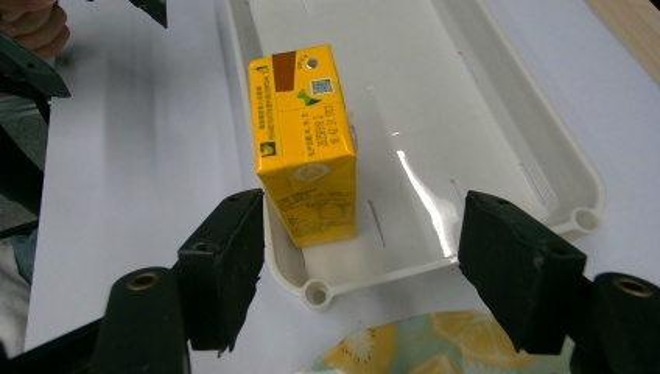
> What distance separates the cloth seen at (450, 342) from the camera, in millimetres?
151 mm or so.
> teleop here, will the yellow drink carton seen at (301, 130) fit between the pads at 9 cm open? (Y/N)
Y
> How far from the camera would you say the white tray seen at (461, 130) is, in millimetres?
I'd say 270 mm.
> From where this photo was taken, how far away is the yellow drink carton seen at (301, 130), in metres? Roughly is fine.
It's about 0.14 m away.
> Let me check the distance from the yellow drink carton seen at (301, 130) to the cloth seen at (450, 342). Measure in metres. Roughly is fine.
Just about 0.11 m.
